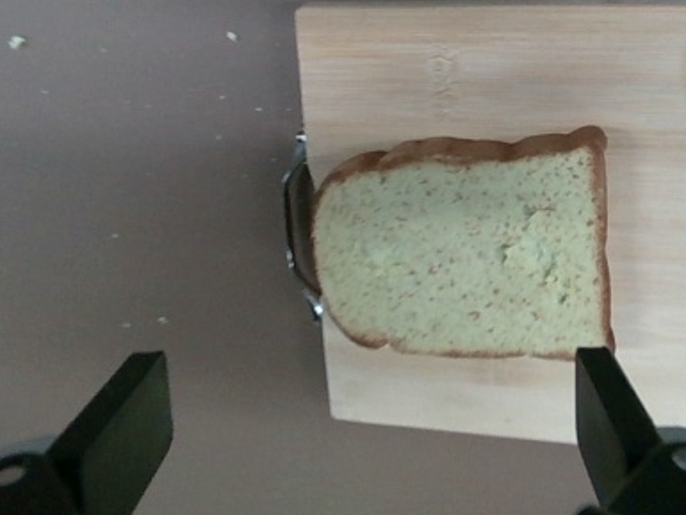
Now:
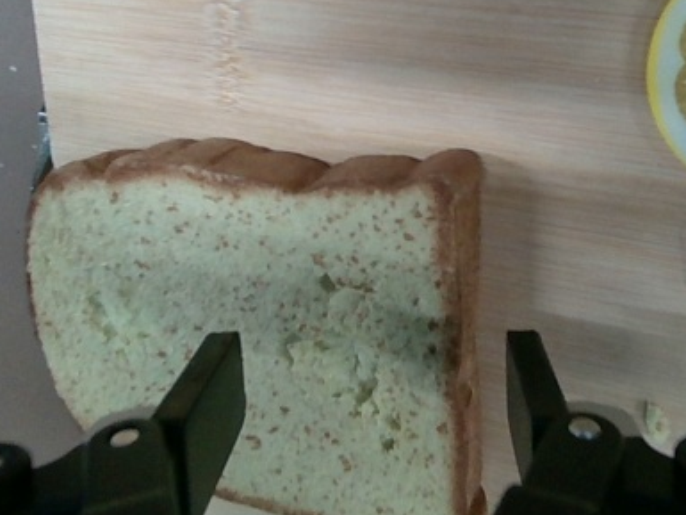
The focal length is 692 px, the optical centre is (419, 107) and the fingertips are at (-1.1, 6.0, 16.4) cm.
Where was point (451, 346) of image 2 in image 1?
[601, 232]
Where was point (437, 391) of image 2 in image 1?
[592, 260]
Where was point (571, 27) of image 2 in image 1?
[650, 55]
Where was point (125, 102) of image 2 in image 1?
[368, 122]
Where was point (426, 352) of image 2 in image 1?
[586, 239]
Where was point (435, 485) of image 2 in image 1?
[591, 316]
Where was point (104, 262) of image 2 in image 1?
[373, 222]
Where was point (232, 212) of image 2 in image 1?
[465, 178]
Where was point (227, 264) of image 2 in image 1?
[461, 209]
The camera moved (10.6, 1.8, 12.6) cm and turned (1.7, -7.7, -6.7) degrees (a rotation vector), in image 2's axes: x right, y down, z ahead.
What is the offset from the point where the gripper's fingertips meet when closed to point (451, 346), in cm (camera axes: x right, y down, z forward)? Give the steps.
Match in image 1: (601, 232)
Lens distortion: small
Without the rotation = (601, 232) rotated by (-1.7, 7.7, 6.7) degrees = (688, 287)
Disparity in x = 688 - 451 = 237 px
Pixels from centre = 688 - 419 = 269 px
Depth = (focal length * move right - pixels from centre * move ahead) / disparity = (692 * 10.6 - 269 * 12.6) / 237 = (7335.2 - 3389.4) / 237 = 3945.8 / 237 = 16.6 cm
Right of the camera = (x - centre x) * depth / focal length = (451 - 419) * 16.6 / 692 = 0.8 cm
Down from the camera = (y - centre y) * depth / focal length = (346 - 107) * 16.6 / 692 = 5.7 cm
Offset = (right, down, depth) - fingertips = (0.8, 5.7, 16.6) - (-1.1, 6.0, 16.4) = (1.9, -0.3, 0.2) cm
Would closing now pinch that exact spot? yes
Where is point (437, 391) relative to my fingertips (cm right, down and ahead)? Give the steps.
Match in image 1: (592, 260)
Lens distortion: small
Without the rotation = (592, 260) rotated by (-1.7, 7.7, 6.7) degrees = (675, 314)
Disparity in x = 675 - 437 = 238 px
Pixels from centre = 675 - 419 = 256 px
Depth = (focal length * move right - pixels from centre * move ahead) / disparity = (692 * 10.6 - 256 * 12.6) / 238 = (7335.2 - 3225.6) / 238 = 4109.6 / 238 = 17.3 cm
Right of the camera = (x - centre x) * depth / focal length = (437 - 419) * 17.3 / 692 = 0.5 cm
Down from the camera = (y - centre y) * depth / focal length = (391 - 107) * 17.3 / 692 = 7.1 cm
Offset = (right, down, depth) - fingertips = (0.5, 7.1, 17.3) - (-1.1, 6.0, 16.4) = (1.6, 1.1, 0.9) cm
Would closing now pinch that exact spot? maybe
